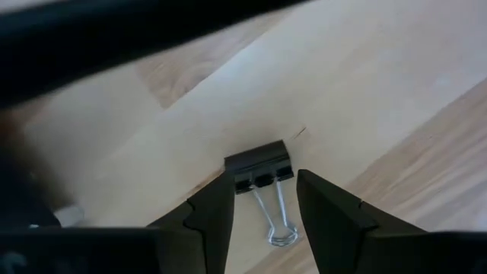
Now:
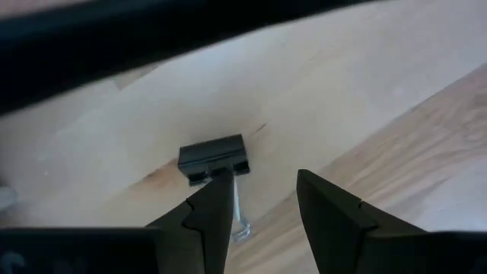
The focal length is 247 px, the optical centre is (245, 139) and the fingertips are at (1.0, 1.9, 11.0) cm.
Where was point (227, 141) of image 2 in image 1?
[268, 147]
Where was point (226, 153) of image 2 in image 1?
[268, 160]
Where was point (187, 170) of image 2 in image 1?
[232, 179]
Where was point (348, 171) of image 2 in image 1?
[394, 169]
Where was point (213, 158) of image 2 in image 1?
[256, 166]
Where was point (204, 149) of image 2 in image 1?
[247, 157]
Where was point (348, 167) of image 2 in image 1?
[394, 165]
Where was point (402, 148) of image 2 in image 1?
[449, 142]
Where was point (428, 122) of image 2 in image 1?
[477, 111]
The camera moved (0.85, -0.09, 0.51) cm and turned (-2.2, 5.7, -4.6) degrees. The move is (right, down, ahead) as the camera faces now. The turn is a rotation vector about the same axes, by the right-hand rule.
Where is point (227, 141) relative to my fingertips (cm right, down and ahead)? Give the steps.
Same point in image 1: (268, 147)
Lens distortion: small
With the camera's turn undone = (268, 147) rotated by (2.2, -5.7, 4.6) degrees = (243, 138)
Disparity in x = 243 - 227 = 16 px
Pixels from centre = 243 - 245 = -2 px
Depth = (focal length × move right - pixels from centre × move ahead) / disparity = (247 × 0.85 - (-2) × 0.51) / 16 = (209.95 - (-1.02)) / 16 = 210.97 / 16 = 13.2 cm
Right of the camera = (x - centre x) × depth / focal length = (227 - 245) × 13.2 / 247 = -1.0 cm
Down from the camera = (y - centre y) × depth / focal length = (141 - 139) × 13.2 / 247 = 0.1 cm
From the fingertips = (right, down, depth) - fingertips = (-1.0, 0.1, 13.2) - (1.0, 1.9, 11.0) = (-2.0, -1.8, 2.2) cm
Would closing now pinch that exact spot? no
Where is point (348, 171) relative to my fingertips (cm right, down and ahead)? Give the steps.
Same point in image 1: (394, 169)
Lens distortion: small
With the camera's turn undone = (394, 169) rotated by (2.2, -5.7, 4.6) degrees = (359, 168)
Disparity in x = 359 - 348 = 11 px
Pixels from centre = 359 - 245 = 114 px
Depth = (focal length × move right - pixels from centre × move ahead) / disparity = (247 × 0.85 - 114 × 0.51) / 11 = (209.95 - 58.14) / 11 = 151.81 / 11 = 13.8 cm
Right of the camera = (x - centre x) × depth / focal length = (348 - 245) × 13.8 / 247 = 5.8 cm
Down from the camera = (y - centre y) × depth / focal length = (171 - 139) × 13.8 / 247 = 1.8 cm
From the fingertips = (right, down, depth) - fingertips = (5.8, 1.8, 13.8) - (1.0, 1.9, 11.0) = (4.8, -0.1, 2.8) cm
Would closing now pinch that exact spot? no
